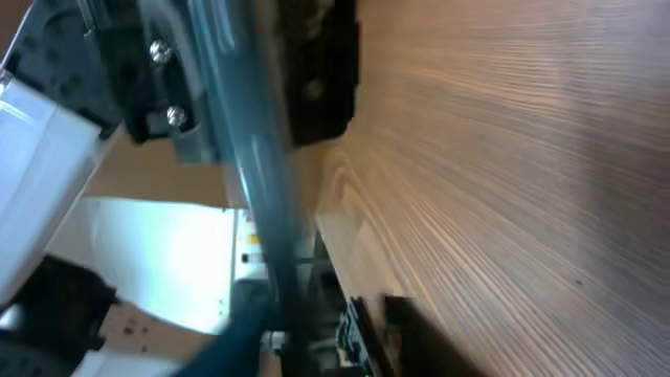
the spot at pixel (605, 74) depth - 8 inches
camera proximity the spot at pixel (520, 100) vs the spot at pixel (626, 282) - the spot at pixel (626, 282)
greater camera distance (the spot at pixel (622, 87), the spot at pixel (341, 335)) - the spot at pixel (341, 335)
the spot at pixel (645, 119) depth - 7 inches
the spot at pixel (31, 331) observed depth - 10 inches
the spot at pixel (341, 335) distance from the spot at pixel (520, 100) - 17 inches
